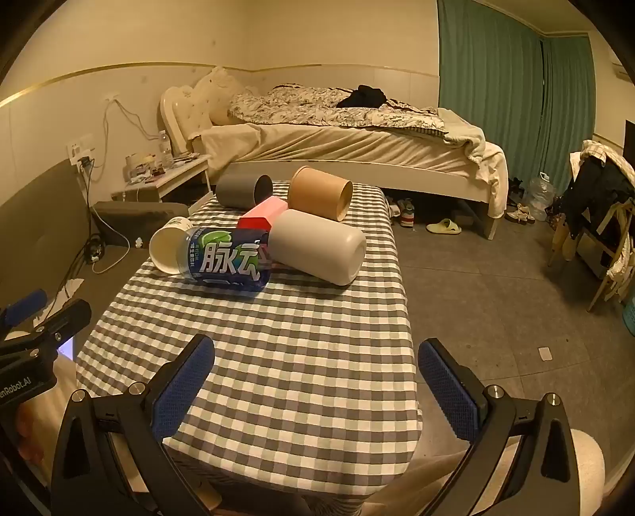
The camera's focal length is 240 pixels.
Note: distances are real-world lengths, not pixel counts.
**What is the Euclidean distance between the point at (318, 210) and the point at (162, 259)?**
0.251 m

**The point at (210, 205) — depth?**
0.478 m

**Please tell me the depth of the point at (362, 389) as seen from the camera.**
0.186 m

**What's the spatial distance between the point at (362, 389) and the point at (344, 63)?**
2.851 m

**what's the real distance the point at (225, 402) to the point at (499, 248)**
1.655 m

**Find the distance between the point at (225, 402) and the camera.**
0.175 m

